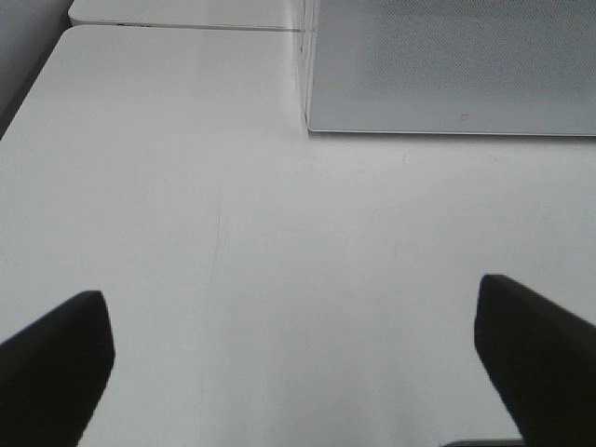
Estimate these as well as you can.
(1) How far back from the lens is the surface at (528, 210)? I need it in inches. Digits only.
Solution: 18.8
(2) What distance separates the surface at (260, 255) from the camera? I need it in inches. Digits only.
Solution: 17.0
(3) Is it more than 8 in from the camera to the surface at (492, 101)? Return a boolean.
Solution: true
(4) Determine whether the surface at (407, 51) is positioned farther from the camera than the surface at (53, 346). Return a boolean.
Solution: true
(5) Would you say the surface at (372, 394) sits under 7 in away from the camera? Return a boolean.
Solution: false
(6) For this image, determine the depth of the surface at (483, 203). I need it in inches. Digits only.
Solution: 19.0
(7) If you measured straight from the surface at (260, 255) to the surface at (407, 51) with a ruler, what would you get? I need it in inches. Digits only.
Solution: 9.8
